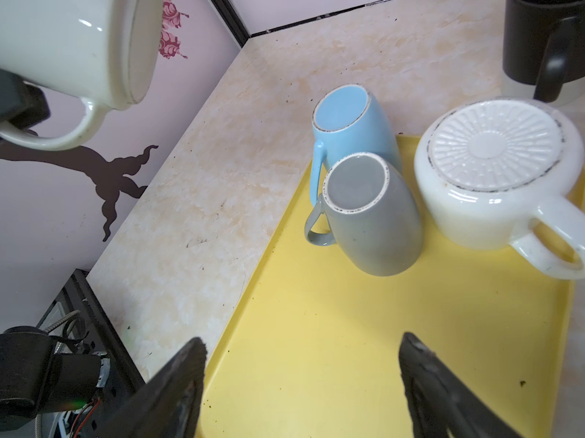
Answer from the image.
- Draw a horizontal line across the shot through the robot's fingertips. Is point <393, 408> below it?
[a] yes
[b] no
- a
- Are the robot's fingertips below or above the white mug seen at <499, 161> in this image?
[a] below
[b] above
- a
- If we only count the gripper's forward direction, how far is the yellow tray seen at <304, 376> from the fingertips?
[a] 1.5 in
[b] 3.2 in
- b
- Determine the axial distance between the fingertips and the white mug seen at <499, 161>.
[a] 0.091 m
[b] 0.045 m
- a
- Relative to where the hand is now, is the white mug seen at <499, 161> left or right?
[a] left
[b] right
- b
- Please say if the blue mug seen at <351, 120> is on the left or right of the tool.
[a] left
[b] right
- b
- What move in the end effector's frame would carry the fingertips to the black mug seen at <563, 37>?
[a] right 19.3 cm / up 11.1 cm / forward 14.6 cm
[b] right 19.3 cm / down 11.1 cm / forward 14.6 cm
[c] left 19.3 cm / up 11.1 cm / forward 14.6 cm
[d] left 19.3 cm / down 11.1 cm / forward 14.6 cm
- a
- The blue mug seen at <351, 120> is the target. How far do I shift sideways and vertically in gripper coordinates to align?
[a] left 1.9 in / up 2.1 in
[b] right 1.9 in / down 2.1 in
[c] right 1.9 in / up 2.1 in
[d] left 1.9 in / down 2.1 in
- c
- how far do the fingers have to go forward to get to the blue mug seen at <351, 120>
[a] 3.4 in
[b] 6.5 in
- b
